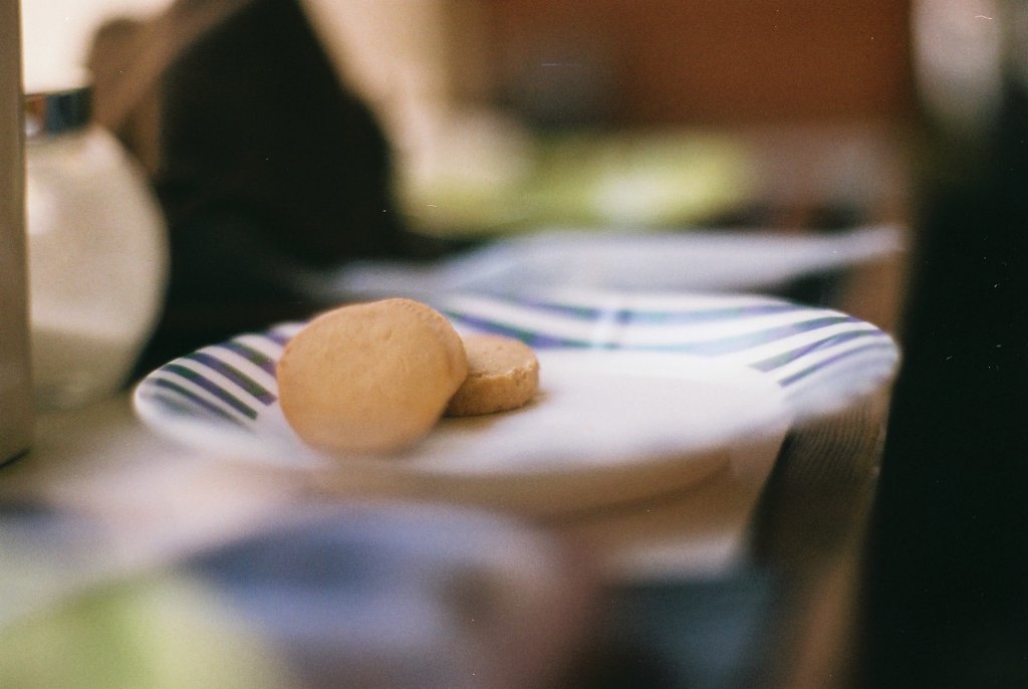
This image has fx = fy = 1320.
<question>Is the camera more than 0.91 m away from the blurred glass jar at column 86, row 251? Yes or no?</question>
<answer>No</answer>
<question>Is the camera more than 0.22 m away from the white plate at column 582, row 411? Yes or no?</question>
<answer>Yes</answer>
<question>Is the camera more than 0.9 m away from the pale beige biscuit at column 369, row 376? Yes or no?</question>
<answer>No</answer>
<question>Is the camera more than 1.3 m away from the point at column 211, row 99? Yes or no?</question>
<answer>No</answer>
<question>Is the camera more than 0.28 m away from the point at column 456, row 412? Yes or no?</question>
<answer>Yes</answer>
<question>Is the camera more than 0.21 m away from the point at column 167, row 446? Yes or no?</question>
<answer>Yes</answer>
